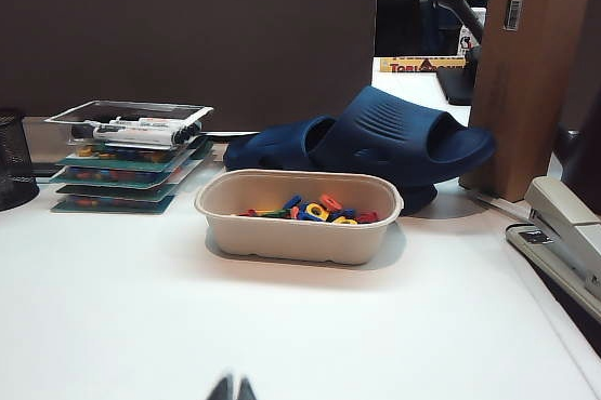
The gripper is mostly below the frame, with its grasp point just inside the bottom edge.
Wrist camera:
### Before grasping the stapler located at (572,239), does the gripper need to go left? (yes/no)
No

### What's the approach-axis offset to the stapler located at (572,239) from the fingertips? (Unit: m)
~0.258 meters

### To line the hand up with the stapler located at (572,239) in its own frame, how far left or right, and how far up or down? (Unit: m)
Right by 0.236 meters and down by 0.158 meters

